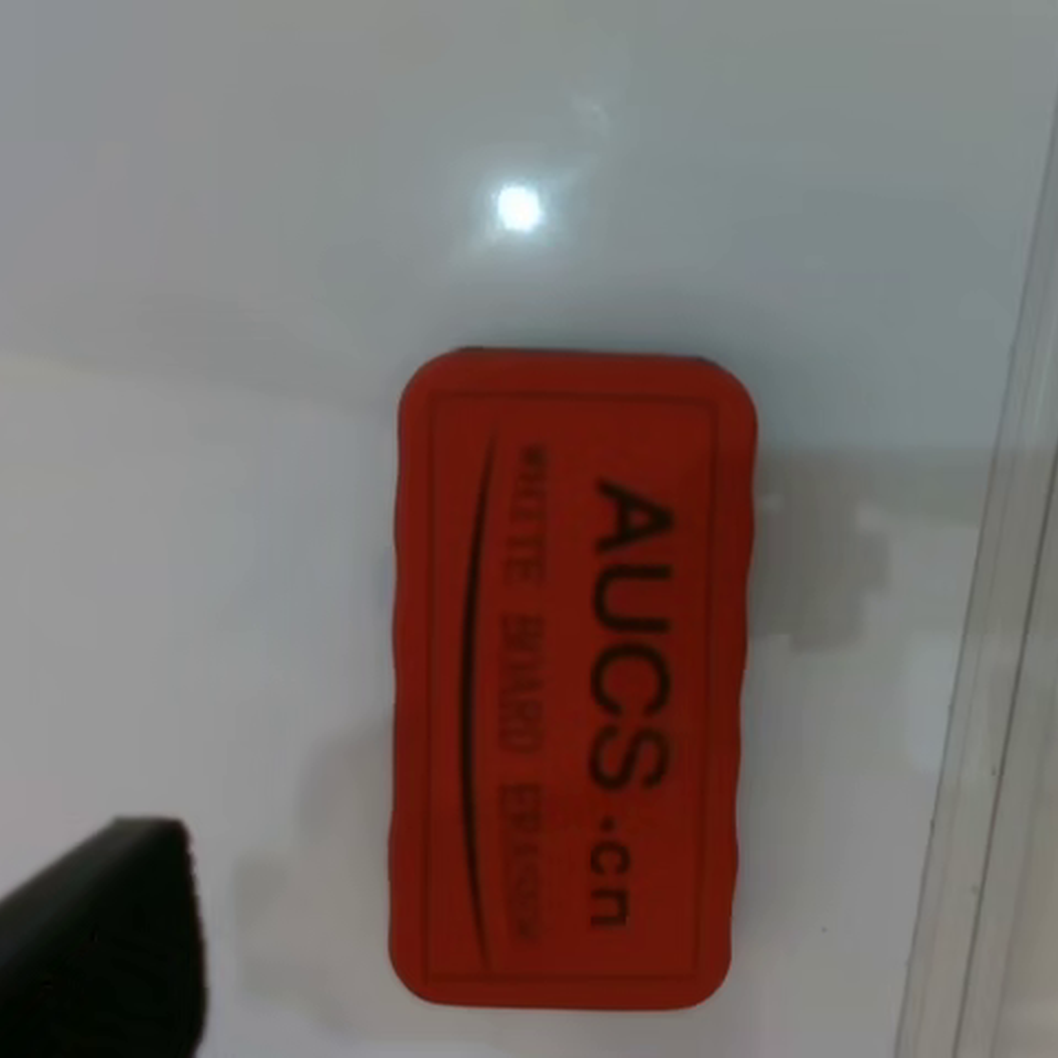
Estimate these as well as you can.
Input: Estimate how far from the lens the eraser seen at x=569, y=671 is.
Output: About 0.221 meters from the camera.
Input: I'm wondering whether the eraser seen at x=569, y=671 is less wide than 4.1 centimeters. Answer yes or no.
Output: no
